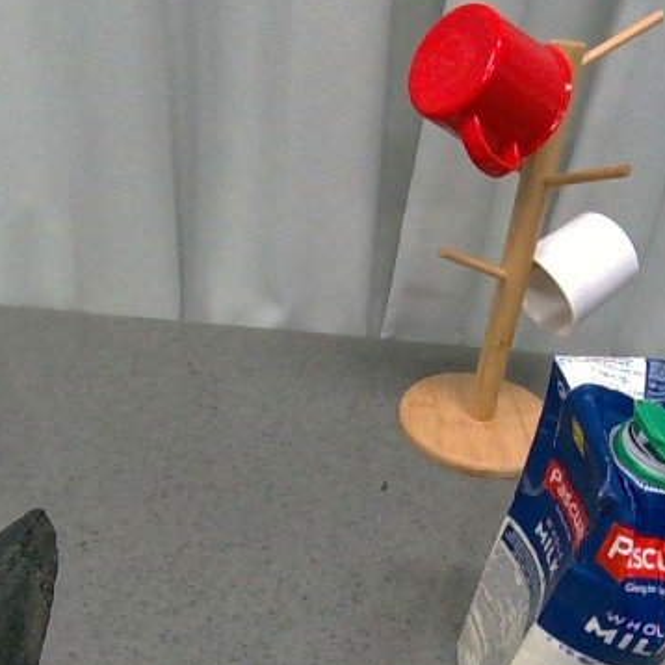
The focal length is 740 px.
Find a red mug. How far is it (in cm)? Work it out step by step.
Pixel: (485, 78)
Edge pixels: (431, 27), (549, 137)
Apparent size = √((549 - 431)² + (137 - 27)²) = 161 px
True size ≈ 9.4 cm
Depth = focal length · true size / apparent size = 740 · 9.4 / 161 = 43.2 cm
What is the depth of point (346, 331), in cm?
72.3
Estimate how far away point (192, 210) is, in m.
0.68
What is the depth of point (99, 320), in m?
0.72
